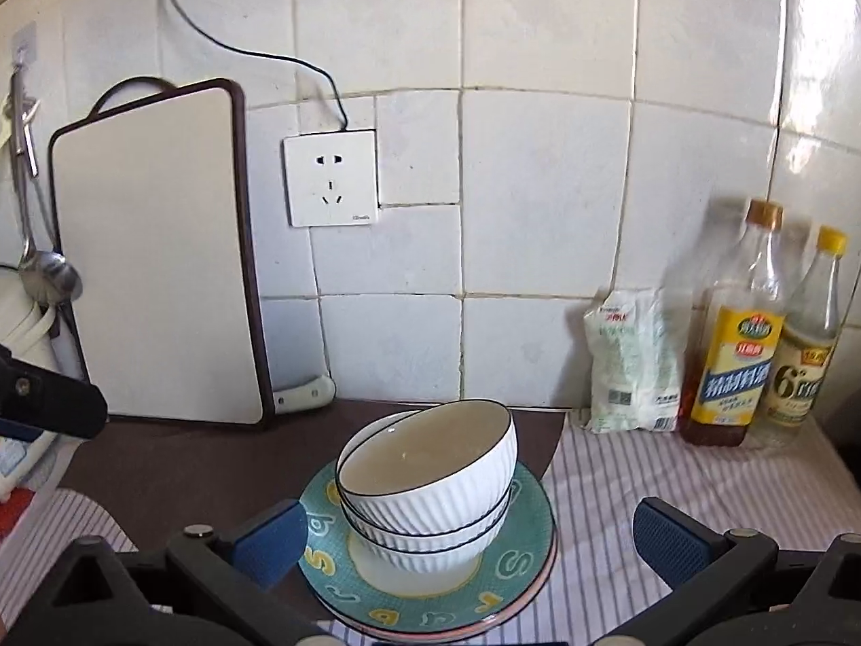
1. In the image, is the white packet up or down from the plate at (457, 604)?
Up
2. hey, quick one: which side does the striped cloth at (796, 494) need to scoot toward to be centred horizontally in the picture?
Left
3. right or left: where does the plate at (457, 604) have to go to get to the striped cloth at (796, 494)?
Right
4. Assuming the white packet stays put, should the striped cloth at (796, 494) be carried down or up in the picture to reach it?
Up
